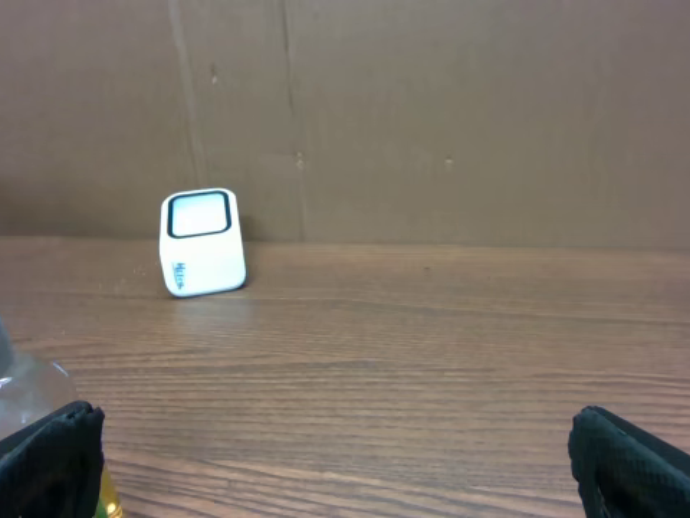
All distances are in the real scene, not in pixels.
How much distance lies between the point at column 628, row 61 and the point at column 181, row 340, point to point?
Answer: 21.9 inches
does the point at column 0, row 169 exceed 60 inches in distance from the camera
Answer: No
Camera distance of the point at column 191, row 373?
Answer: 16.1 inches
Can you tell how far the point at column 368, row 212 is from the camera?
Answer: 24.8 inches
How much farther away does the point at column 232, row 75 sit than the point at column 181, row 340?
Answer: 5.2 inches
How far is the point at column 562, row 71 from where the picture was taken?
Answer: 20.4 inches
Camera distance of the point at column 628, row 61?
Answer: 19.8 inches
